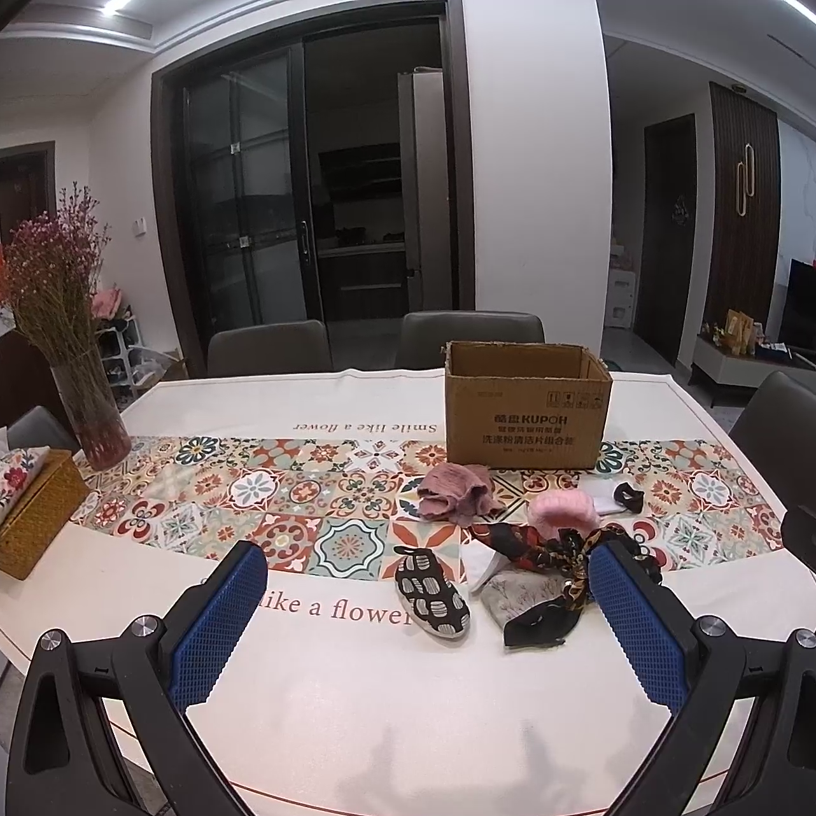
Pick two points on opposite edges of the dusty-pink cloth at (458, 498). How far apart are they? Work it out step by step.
Physical span ≈ 7.6 cm
Edges: (456, 524), (462, 465)
Apparent span = √((462 - 456)² + (524 - 465)²) = 59 px
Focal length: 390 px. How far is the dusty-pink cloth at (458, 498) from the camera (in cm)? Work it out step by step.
Distance = focal length × physical span / apparent span = 390 × 7.6 / 59 = 50.2 cm
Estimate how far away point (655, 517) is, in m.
0.46
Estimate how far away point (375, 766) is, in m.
0.24
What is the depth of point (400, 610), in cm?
38.3
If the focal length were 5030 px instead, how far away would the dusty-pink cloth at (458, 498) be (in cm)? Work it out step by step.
Distance = focal length × physical span / apparent span = 5030 × 7.6 / 59 = 647.9 cm
